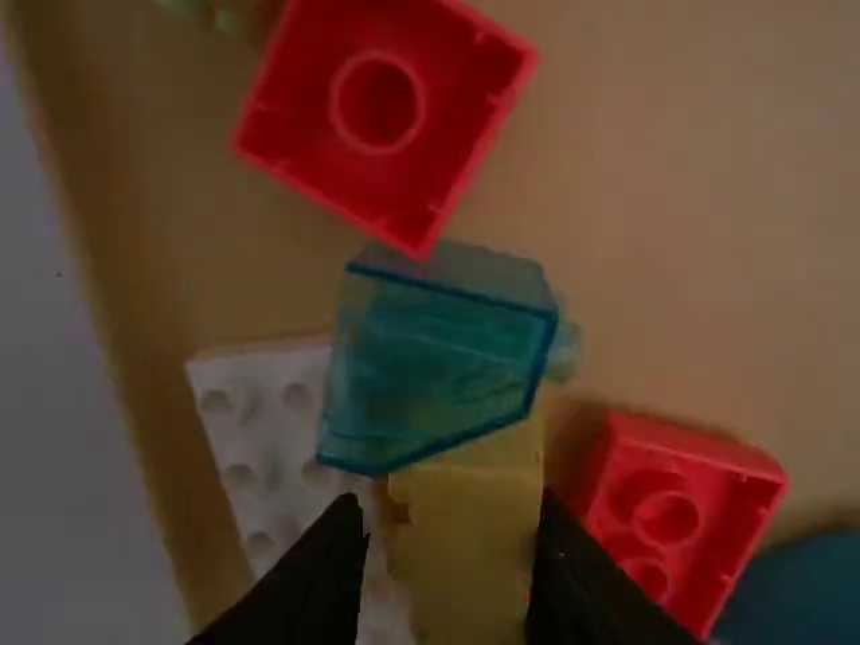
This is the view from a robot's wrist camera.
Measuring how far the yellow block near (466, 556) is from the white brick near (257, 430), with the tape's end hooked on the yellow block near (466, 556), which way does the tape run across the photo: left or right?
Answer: Left.
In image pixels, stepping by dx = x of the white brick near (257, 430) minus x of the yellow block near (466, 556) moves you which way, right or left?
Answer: Left.
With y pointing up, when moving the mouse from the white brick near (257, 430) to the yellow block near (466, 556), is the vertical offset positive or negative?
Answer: Negative.
